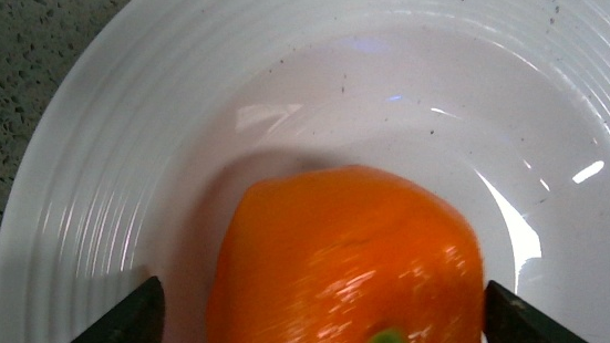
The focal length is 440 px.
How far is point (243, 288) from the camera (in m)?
0.09
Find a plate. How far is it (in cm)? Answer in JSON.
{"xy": [464, 69], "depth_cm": 13.8}
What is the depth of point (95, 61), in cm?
9.8
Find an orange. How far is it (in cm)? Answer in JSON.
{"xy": [343, 315], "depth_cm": 8.3}
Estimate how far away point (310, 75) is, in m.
0.12
